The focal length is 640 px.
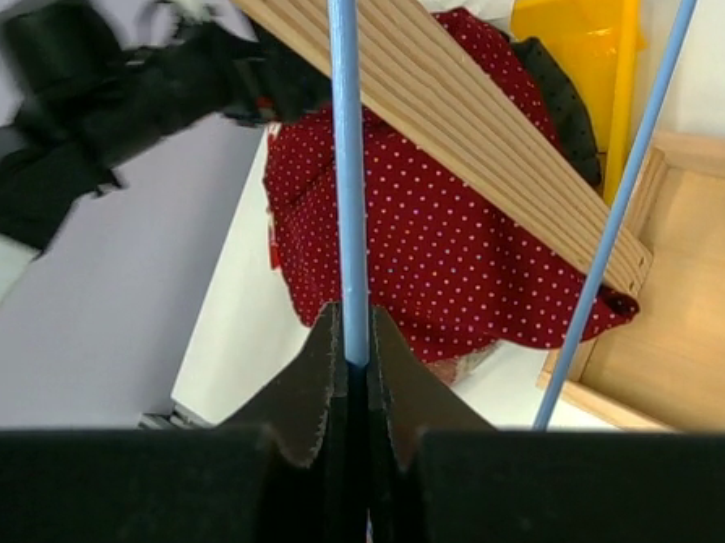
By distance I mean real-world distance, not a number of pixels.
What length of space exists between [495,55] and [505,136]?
226mm

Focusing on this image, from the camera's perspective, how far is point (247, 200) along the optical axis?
3.006ft

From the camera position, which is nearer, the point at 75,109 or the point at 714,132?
the point at 75,109

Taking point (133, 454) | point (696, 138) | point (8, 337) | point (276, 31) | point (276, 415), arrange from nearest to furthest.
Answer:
point (133, 454)
point (276, 415)
point (276, 31)
point (696, 138)
point (8, 337)

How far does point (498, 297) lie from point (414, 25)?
0.30m

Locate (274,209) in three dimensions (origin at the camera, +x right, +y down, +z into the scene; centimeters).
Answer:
(-9.4, -6.6, 67.9)

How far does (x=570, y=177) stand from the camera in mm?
397

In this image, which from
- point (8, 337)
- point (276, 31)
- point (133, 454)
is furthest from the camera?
point (8, 337)

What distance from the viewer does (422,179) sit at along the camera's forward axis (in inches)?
20.09

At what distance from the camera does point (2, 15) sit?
38.0cm

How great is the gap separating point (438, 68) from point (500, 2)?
0.42m

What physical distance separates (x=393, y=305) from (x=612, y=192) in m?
0.22

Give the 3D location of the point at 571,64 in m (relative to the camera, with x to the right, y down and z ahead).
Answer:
(0.212, -0.210, 0.629)

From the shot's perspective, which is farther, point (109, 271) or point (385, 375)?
point (109, 271)

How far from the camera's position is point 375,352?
0.366 ft

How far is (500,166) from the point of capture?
0.34m

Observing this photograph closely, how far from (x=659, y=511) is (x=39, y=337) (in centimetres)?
88.3

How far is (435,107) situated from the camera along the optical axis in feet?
0.94

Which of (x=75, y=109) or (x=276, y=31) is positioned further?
(x=75, y=109)

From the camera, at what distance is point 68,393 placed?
0.85 m

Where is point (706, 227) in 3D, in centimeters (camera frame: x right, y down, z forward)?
(28.5, -3.6, 52.1)

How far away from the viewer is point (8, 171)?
15.12 inches

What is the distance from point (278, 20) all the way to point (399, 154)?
0.30 m
